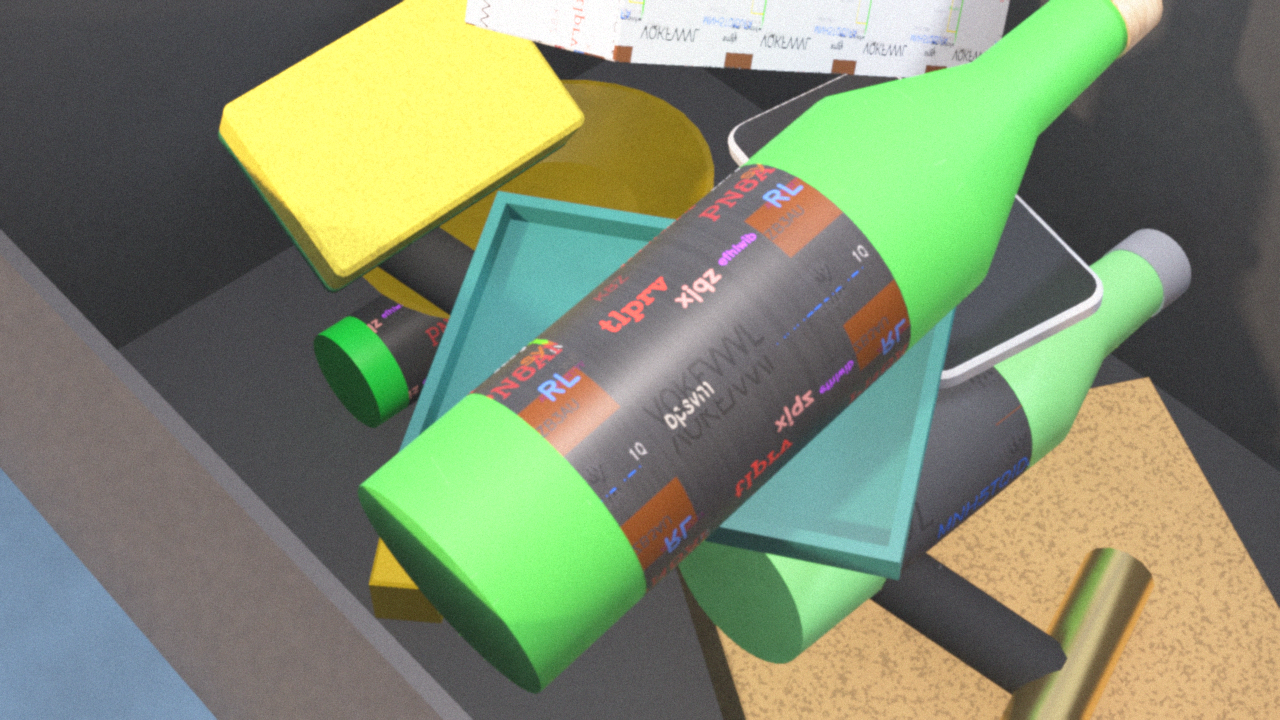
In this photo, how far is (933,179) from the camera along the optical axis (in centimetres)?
51.0

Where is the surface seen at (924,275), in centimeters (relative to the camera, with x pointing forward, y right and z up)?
(51.1, 8.3, 2.5)

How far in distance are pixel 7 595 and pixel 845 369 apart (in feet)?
1.240

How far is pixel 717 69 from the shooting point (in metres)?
0.894

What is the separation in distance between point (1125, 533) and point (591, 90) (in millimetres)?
303

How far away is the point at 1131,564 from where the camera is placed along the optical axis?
0.629 m

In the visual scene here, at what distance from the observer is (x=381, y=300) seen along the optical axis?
0.740 meters

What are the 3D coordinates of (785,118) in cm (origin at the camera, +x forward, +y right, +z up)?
(67.6, 5.6, 9.3)

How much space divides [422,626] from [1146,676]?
27.3 centimetres

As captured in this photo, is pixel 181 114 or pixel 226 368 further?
pixel 226 368

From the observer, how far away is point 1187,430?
2.477ft

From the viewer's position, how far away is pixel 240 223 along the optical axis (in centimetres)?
78.5

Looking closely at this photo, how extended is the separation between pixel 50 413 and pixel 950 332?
302mm

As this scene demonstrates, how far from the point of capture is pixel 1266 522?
0.724 metres

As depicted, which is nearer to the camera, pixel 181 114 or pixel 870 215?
pixel 870 215

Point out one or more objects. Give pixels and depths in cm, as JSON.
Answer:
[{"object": "sponge", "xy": [395, 133], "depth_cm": 60.9}]

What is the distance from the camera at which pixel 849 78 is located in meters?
0.684

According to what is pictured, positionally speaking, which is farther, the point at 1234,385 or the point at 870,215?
the point at 1234,385
